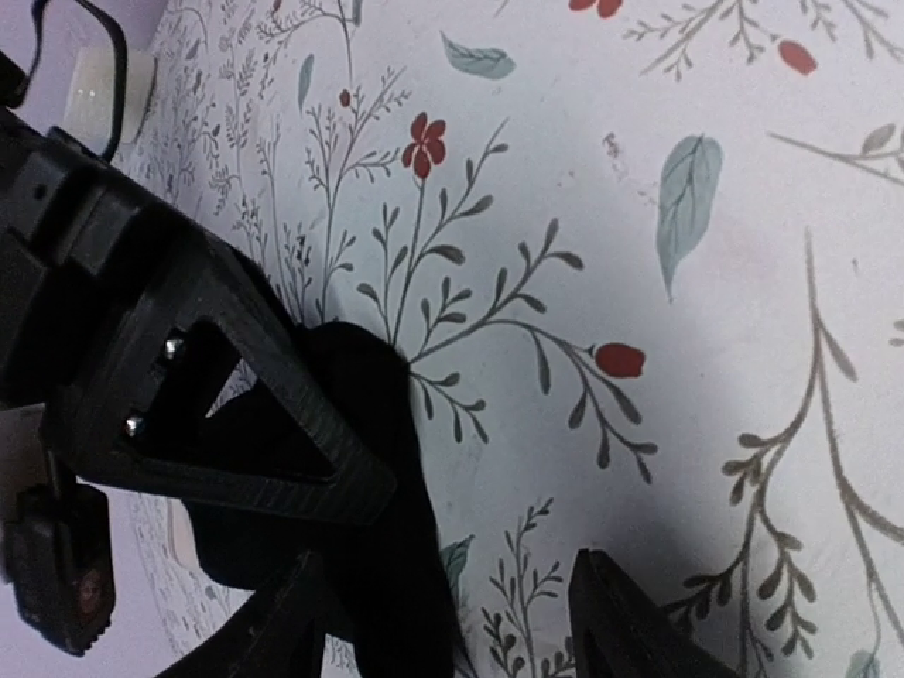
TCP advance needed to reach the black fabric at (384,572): 20 mm
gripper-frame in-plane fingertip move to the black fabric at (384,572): left 18 mm / down 28 mm
